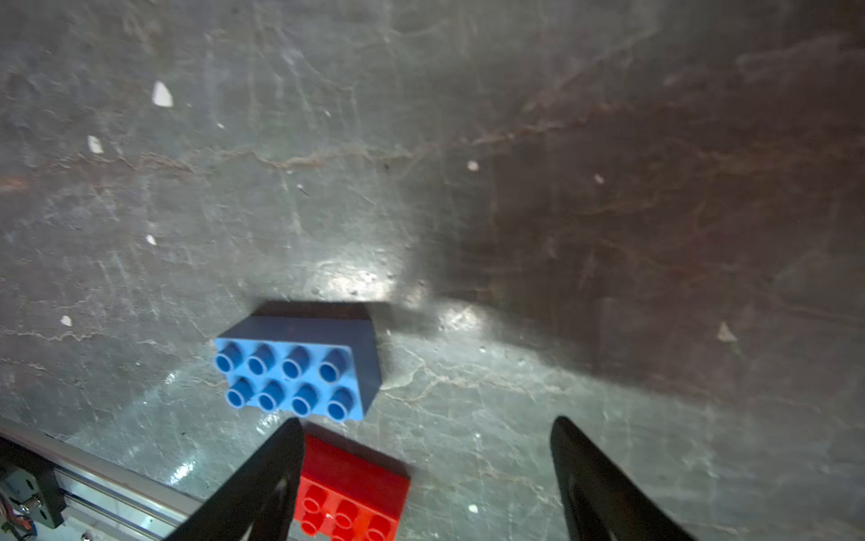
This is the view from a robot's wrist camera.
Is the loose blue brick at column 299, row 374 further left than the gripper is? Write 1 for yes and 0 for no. 1
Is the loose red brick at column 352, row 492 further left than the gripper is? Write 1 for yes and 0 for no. 1
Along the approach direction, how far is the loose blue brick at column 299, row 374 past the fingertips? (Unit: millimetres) Approx. 21 millimetres.
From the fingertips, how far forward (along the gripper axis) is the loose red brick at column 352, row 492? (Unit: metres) Approx. 0.019 metres.
